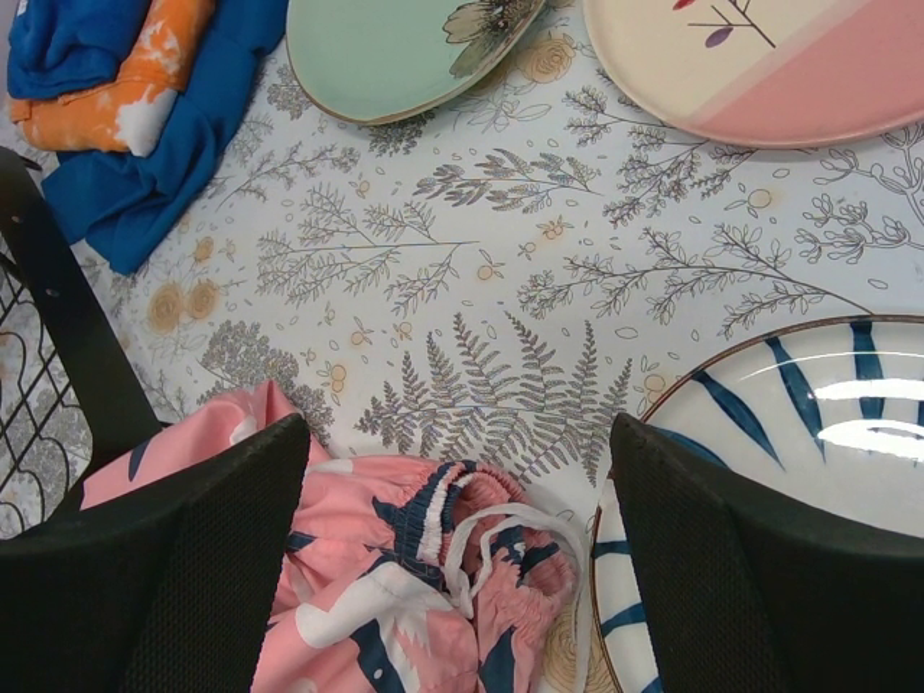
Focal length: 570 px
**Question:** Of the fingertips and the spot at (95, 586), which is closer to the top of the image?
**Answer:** the fingertips

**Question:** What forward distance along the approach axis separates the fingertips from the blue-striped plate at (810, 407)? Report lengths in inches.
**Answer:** roughly 1.7 in

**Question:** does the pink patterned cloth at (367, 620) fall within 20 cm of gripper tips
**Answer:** yes

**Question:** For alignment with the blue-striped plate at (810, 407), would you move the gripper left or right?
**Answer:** right

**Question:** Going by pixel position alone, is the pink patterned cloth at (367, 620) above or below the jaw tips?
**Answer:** below

